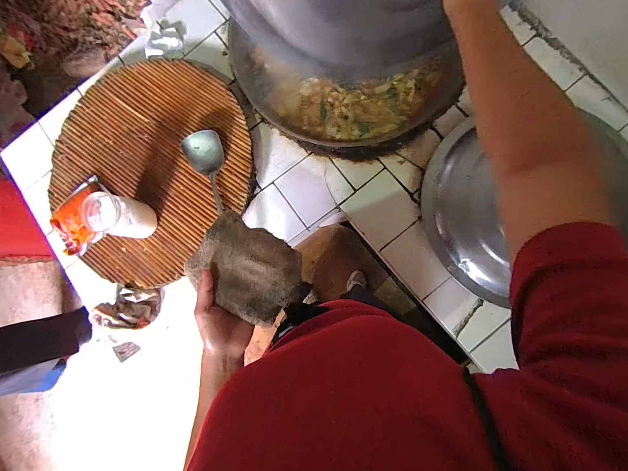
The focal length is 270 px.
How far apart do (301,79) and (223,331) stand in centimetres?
68.2

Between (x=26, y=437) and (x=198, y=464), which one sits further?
(x=26, y=437)

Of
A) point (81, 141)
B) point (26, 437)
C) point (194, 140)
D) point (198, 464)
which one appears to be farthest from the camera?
point (26, 437)

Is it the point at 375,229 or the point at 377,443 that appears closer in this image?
the point at 377,443

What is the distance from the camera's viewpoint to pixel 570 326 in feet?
0.562

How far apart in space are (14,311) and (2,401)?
55.8cm

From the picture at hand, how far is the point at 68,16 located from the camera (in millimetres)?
1598

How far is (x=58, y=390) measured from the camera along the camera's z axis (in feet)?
5.127

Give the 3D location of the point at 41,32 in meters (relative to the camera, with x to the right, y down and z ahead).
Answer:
(-1.777, -1.323, 1.731)

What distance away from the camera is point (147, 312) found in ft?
2.152

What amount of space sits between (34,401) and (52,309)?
684 millimetres

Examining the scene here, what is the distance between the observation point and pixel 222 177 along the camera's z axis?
0.633m

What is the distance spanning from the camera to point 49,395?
1552 millimetres

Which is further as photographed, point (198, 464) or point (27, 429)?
point (27, 429)

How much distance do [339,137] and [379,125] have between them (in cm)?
11.1

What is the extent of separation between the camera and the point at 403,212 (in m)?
0.647

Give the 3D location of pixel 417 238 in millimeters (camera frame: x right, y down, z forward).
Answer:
(249, 6, 639)

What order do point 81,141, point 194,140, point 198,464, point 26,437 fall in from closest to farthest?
point 198,464, point 194,140, point 81,141, point 26,437

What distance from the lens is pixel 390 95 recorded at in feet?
2.330

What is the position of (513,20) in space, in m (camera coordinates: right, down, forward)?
(0.501, -0.540, 0.667)

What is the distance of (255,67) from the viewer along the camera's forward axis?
70.3 cm

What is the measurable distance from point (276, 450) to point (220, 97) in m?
0.712

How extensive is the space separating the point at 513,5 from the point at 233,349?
1.014 meters
